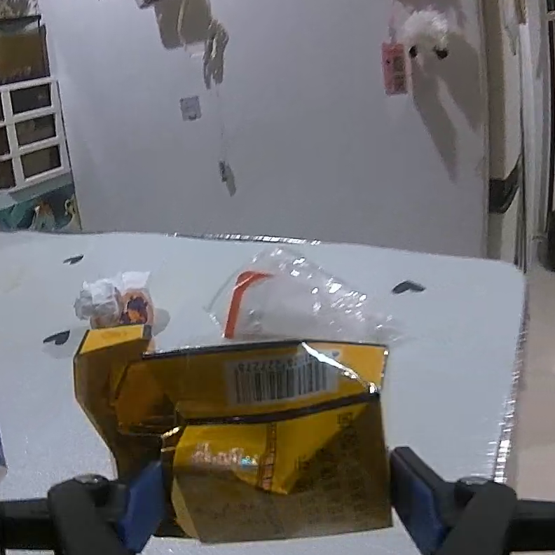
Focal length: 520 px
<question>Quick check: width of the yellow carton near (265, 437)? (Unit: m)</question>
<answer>0.049</answer>
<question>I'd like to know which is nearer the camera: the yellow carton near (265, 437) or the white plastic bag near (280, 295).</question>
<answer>yellow carton</answer>
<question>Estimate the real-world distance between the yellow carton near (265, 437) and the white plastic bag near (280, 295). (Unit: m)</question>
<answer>0.247</answer>
